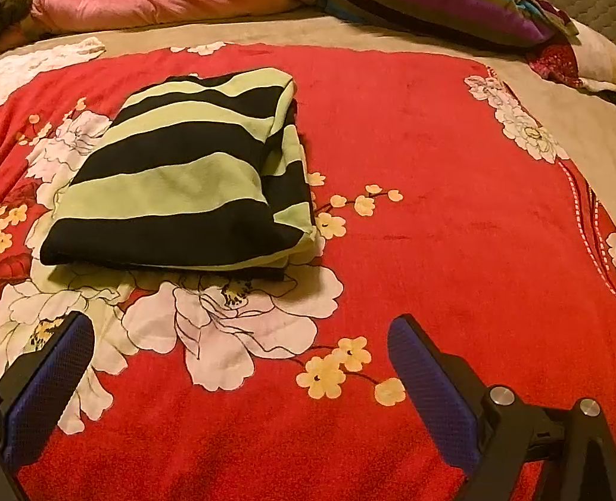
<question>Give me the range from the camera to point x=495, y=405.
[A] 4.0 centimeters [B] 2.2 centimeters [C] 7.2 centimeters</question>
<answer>[C]</answer>
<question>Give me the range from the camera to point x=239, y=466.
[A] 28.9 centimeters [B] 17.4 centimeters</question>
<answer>[B]</answer>
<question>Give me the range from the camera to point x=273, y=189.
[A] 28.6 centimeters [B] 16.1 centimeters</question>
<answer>[A]</answer>
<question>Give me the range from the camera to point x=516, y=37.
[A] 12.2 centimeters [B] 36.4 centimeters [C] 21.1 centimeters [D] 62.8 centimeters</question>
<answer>[D]</answer>
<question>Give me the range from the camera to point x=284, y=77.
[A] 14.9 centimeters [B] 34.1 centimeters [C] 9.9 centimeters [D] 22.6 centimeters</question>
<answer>[B]</answer>
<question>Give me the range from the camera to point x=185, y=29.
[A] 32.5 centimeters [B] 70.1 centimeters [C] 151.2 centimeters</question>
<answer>[B]</answer>
